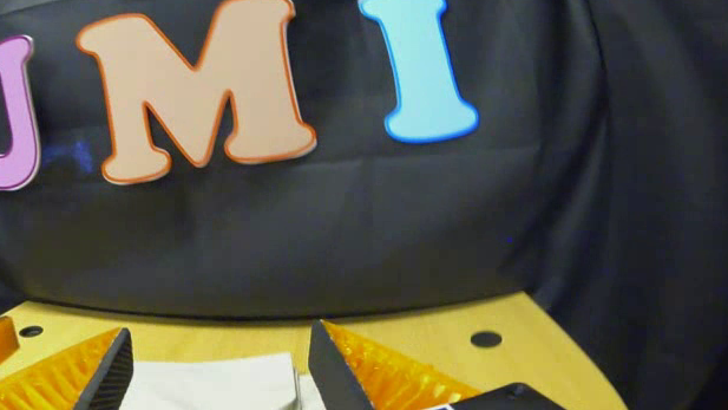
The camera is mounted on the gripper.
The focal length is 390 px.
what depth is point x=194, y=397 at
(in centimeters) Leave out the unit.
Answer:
40.5
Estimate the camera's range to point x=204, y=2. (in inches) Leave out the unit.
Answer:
19.0
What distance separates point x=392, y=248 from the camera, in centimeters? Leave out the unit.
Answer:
63.8
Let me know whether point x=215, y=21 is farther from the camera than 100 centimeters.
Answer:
No.
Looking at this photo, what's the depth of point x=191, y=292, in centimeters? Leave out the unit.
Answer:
60.5
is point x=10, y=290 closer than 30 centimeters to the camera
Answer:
No.
